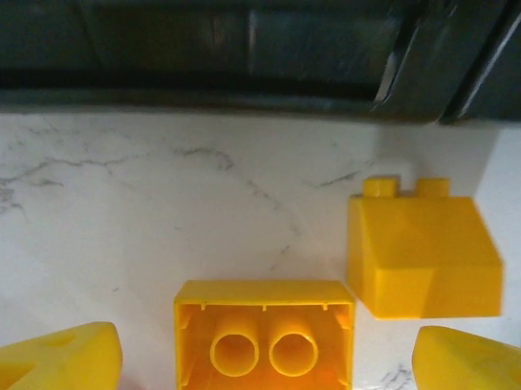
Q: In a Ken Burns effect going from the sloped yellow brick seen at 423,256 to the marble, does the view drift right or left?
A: Left
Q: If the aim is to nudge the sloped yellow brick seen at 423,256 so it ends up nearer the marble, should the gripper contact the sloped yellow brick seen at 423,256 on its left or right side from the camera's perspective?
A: Right
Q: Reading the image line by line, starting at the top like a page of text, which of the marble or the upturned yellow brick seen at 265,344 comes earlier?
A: The marble
